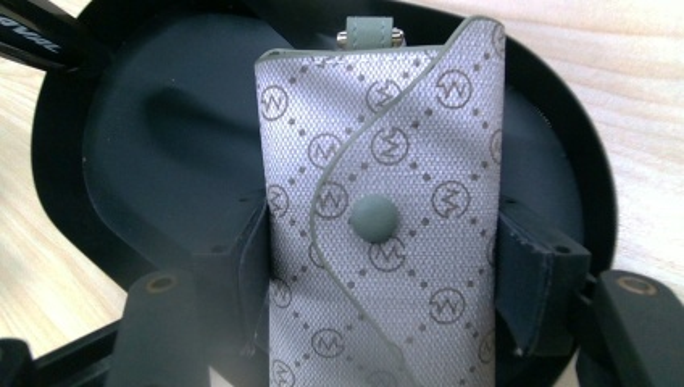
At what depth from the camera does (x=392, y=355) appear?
0.271 ft

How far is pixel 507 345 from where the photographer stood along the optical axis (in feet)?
0.327

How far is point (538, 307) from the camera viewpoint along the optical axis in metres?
0.069

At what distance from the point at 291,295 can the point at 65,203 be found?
0.191m

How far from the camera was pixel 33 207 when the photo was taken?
0.244 metres

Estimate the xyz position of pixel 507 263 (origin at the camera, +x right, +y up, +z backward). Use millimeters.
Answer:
(37, -16, -79)

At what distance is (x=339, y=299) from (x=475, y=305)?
0.102 feet

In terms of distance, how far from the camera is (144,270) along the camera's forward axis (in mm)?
182

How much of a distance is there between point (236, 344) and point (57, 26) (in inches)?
7.08

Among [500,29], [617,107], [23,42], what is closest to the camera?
[500,29]

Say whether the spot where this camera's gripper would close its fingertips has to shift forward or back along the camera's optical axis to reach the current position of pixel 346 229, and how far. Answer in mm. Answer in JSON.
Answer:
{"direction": "back", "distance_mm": 32}

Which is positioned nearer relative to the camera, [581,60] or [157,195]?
[581,60]

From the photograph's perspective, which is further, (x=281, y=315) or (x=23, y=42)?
(x=23, y=42)

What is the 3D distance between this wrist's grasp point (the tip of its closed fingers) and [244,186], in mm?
84

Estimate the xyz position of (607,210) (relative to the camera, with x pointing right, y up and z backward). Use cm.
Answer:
(7.4, -0.5, -9.7)

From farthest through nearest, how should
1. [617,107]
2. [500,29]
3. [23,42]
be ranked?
1. [23,42]
2. [617,107]
3. [500,29]

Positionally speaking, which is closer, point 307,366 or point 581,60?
point 307,366

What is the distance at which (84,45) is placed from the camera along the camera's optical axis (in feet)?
0.583

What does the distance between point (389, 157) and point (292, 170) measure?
2.2 centimetres

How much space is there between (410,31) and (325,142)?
7.9 centimetres

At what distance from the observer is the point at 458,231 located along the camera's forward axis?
78mm

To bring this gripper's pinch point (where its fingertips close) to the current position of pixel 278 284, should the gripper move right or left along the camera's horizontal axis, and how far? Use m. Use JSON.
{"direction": "left", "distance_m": 0.024}

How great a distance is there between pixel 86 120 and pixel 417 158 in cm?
24.3

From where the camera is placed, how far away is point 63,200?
203 millimetres

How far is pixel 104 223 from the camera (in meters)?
0.212

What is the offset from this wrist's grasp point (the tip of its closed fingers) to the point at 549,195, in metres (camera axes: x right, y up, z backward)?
(0.063, 0.006, -0.009)

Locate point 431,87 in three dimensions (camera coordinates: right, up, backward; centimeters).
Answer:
(1.9, 2.2, -7.4)
